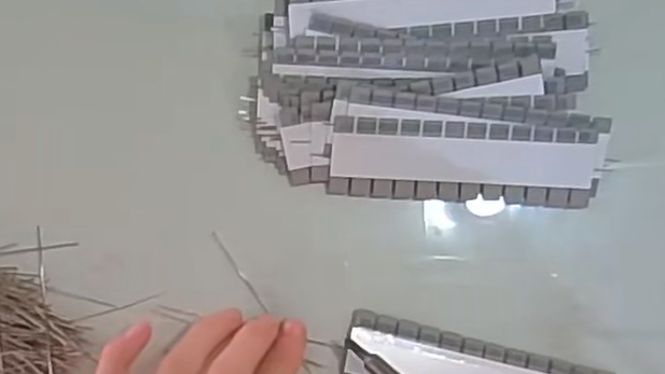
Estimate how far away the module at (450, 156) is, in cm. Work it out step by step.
Edge pixels: (330, 158), (604, 163)
Actual span: about 13.3 cm
Apparent span = sqrt((604 - 330)^2 + (163 - 158)^2) = 274 px
Focal length: about 740 px
Depth = focal length * actual span / apparent span = 740 * 13.3 / 274 = 35.9 cm
